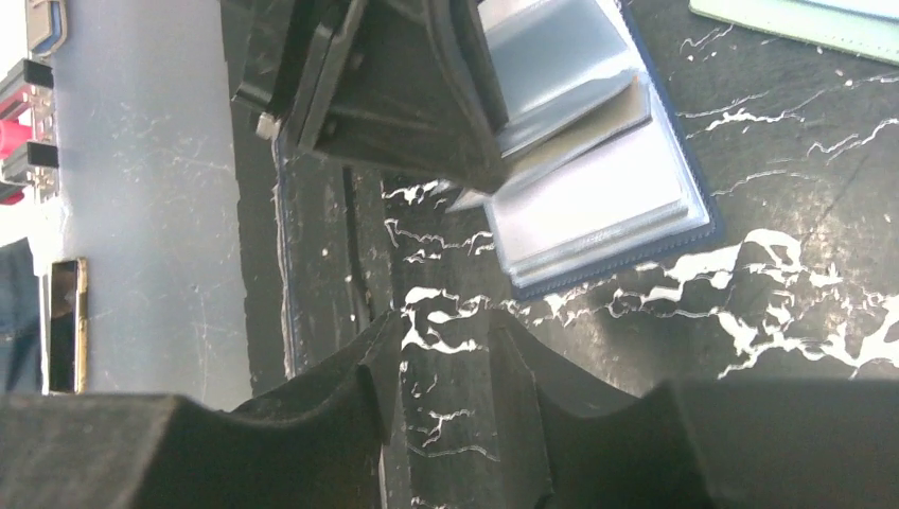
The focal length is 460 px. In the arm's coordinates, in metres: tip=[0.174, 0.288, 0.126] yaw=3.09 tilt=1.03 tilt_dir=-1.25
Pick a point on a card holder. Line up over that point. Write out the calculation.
Card holder: at (860, 32)
Spot straight below the gripper: (541, 300)
Offset right in the picture ≈ 0.131 m
Offset up in the picture ≈ 0.103 m
Picture right, in the arm's axes = (cos(yaw), sin(yaw)) = (cos(3.09), sin(3.09)) = (-0.999, 0.052)
Picture up, in the arm's axes = (-sin(yaw), cos(yaw)) = (-0.052, -0.999)
Move = offset right * picture right + offset up * picture up = 0.131 * (-0.999, 0.052) + 0.103 * (-0.052, -0.999) = (-0.136, -0.096) m
New position = tip + move = (0.174, 0.288) + (-0.136, -0.096) = (0.038, 0.192) m
Distance to move = sqrt((-0.136)^2 + (-0.096)^2) = 0.166 m
Already lined up (within 0.02 m)? 0.166 >= 0.02, so no
